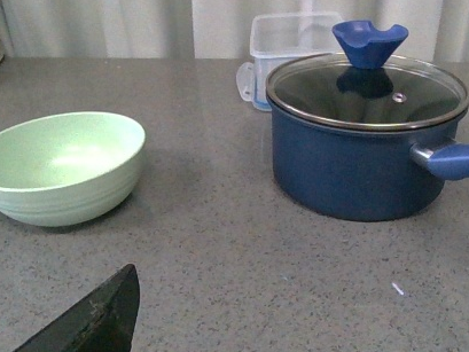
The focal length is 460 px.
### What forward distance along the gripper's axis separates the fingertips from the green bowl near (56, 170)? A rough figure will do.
11 inches

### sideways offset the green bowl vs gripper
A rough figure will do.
left by 8 inches

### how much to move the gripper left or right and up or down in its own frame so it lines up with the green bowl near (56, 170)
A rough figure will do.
left by 8 inches and down by 5 inches

